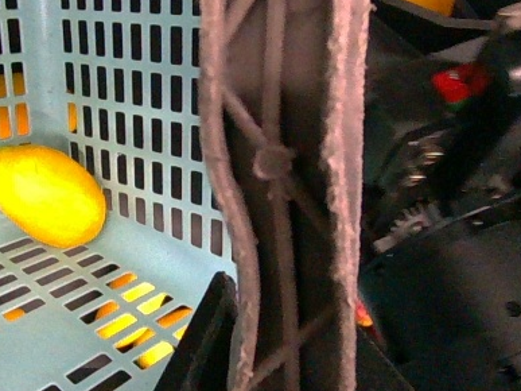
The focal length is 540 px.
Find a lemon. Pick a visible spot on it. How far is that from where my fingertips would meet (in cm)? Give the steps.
Where the fingertips would meet: pixel (260, 287), depth ≈ 10.2 cm
Lemon: pixel (46, 194), depth ≈ 31.6 cm
Forward = object depth − fingertip depth = 31.6 − 10.2 = 21.4 cm
Right of the fingertips ≈ -10.7 cm
Down from the fingertips ≈ -0.9 cm
Distance = √(forward² + right² + down²) = √(21.4² + (-10.7)² + (-0.9)²) = 23.9 cm
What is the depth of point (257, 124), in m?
0.07
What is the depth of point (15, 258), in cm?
33.2
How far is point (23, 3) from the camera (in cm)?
31.4
